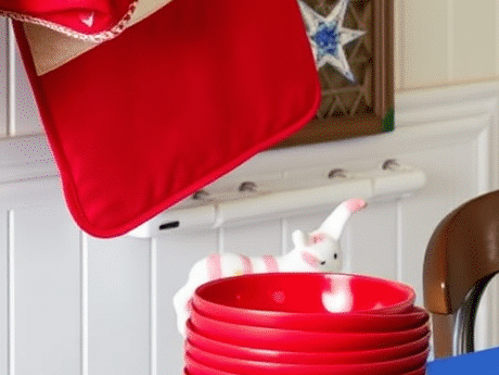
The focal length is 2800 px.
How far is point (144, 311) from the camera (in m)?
3.024
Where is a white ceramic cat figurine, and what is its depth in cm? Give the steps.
Location: (293, 262)
Endpoints: (174, 297), (366, 203)
Apparent size = sqrt((366 - 174)^2 + (297 - 203)^2) = 214 px
True size: about 17.1 cm
Depth = focal length * true size / apparent size = 2800 * 17.1 / 214 = 223.7 cm
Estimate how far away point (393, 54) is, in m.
3.203
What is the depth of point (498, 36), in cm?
340.2
